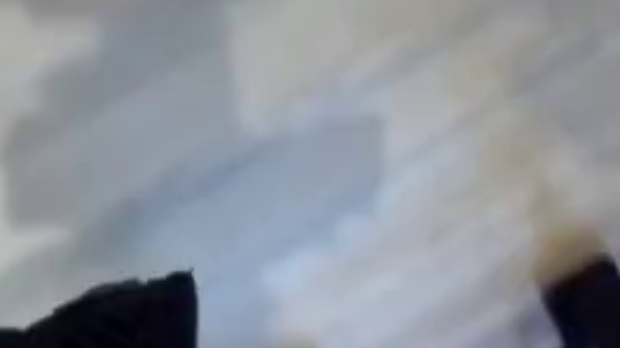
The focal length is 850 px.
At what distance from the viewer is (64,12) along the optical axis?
414mm

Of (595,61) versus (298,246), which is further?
(595,61)

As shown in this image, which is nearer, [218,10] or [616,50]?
[218,10]

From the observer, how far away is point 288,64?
1.485 ft

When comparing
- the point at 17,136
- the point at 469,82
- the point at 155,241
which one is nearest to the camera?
the point at 17,136

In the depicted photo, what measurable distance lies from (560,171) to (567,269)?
60mm

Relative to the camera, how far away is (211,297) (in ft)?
1.509

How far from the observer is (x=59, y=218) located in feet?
1.405

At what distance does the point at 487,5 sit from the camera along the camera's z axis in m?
0.481

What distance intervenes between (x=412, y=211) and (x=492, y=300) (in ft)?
0.251

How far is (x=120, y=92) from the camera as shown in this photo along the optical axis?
428 millimetres

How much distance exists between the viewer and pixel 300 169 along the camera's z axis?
463 millimetres

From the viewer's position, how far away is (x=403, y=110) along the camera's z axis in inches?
18.72

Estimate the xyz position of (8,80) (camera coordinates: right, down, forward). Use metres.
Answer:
(-0.149, -0.047, 0.411)

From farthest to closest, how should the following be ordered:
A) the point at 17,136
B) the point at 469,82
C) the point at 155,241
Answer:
the point at 469,82
the point at 155,241
the point at 17,136

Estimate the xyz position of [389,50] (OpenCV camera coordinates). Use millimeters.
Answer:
(41, -65, 468)

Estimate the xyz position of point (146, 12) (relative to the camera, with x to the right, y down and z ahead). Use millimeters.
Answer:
(-82, -81, 427)

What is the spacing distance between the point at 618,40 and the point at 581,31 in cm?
2.4

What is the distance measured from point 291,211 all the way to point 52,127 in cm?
13.5

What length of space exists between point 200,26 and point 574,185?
23.6cm

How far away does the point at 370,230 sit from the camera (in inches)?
18.95

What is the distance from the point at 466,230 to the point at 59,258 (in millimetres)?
229

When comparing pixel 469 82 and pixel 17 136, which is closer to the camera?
pixel 17 136
